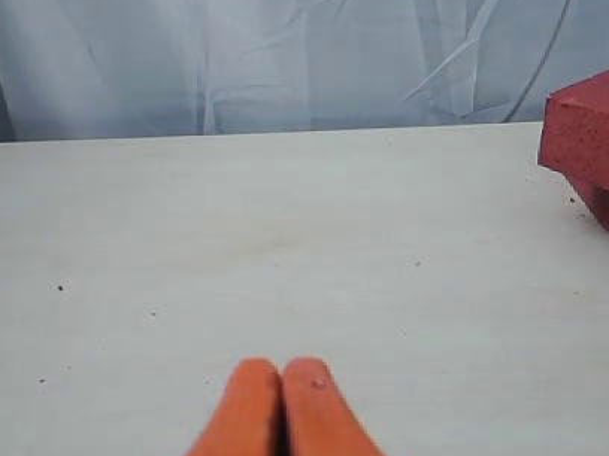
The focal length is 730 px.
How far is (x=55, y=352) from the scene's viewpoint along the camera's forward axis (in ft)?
1.400

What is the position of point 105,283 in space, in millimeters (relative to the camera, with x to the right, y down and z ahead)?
(-133, 37, 486)

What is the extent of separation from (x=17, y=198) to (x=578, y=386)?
0.445 m

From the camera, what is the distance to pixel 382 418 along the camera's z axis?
0.374 metres

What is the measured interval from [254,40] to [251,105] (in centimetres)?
6.4

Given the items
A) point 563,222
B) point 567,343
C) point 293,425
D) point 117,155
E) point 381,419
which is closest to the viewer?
point 293,425

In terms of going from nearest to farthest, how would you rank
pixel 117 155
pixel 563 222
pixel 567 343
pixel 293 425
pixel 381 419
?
pixel 293 425
pixel 381 419
pixel 567 343
pixel 563 222
pixel 117 155

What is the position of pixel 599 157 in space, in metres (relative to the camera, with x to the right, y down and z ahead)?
(0.184, -0.044, 0.470)

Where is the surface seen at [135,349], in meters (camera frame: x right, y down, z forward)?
(-0.099, 0.071, 0.426)

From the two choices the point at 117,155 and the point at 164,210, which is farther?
the point at 117,155

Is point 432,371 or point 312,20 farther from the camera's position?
point 312,20

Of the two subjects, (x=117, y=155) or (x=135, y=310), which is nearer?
(x=135, y=310)

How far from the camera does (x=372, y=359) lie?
0.412m

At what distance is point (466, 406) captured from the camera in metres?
0.380

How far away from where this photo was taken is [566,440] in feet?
1.177

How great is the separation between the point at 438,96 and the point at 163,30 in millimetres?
271

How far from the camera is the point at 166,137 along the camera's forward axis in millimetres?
692

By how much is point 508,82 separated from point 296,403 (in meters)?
0.667

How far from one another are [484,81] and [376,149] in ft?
0.467

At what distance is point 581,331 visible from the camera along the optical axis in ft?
1.407

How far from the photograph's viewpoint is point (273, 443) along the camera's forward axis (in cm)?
9.2

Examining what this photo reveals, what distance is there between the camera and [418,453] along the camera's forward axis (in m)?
0.354

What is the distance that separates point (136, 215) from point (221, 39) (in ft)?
0.719
